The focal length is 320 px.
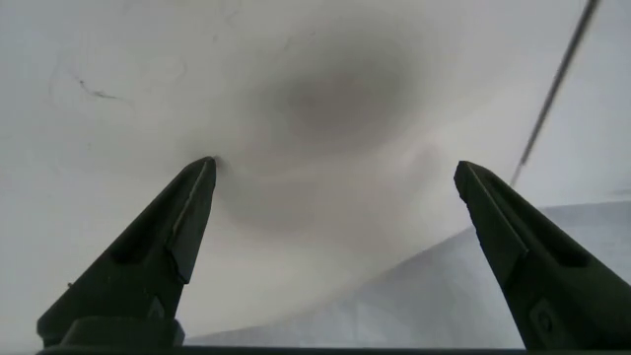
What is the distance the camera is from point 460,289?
59.5cm

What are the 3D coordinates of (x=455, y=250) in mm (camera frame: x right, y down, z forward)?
(274, 143, 618)

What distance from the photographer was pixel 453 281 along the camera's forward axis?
605mm

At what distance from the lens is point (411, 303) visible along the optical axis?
2.051 ft

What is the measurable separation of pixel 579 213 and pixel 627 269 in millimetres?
105

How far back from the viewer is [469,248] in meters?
0.611

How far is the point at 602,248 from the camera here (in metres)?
0.541

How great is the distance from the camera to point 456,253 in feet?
2.022

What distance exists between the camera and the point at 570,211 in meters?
0.577

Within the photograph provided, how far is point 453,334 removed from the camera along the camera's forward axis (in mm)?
579

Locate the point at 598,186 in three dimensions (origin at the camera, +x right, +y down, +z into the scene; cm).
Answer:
(35.6, 1.2, 39.8)

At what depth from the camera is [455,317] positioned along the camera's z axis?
1.923ft

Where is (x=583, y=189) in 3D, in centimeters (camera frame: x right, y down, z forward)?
(33.7, 1.6, 39.9)
